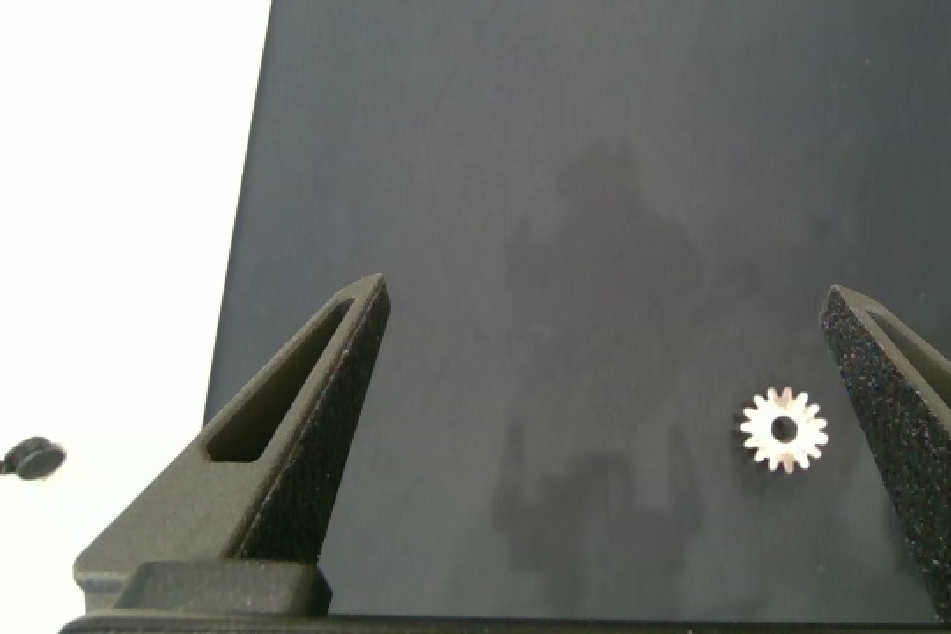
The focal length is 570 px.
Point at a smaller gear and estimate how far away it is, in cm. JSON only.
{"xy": [782, 425], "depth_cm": 37.9}
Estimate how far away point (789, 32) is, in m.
0.443
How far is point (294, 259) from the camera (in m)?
0.428
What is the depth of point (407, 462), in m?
0.392
